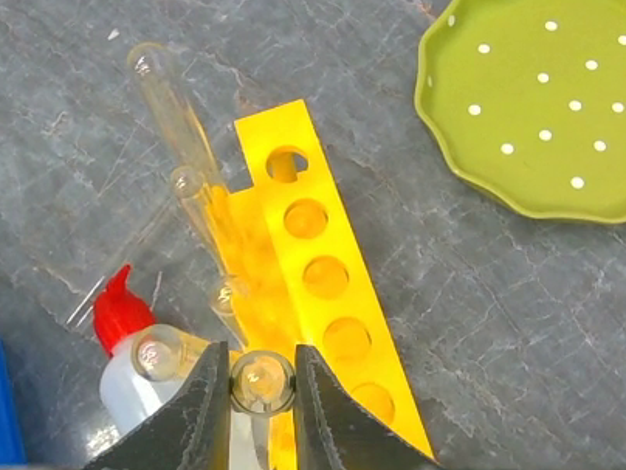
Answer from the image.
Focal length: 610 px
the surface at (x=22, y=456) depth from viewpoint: 339 millimetres
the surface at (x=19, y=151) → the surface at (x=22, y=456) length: 217 millimetres
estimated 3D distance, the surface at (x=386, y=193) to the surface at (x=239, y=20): 179 millimetres
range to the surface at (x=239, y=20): 463 millimetres
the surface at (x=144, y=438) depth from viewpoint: 85 millimetres
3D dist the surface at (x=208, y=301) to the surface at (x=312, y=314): 120 millimetres
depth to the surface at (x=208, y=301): 380 millimetres
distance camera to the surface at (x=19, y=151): 430 millimetres
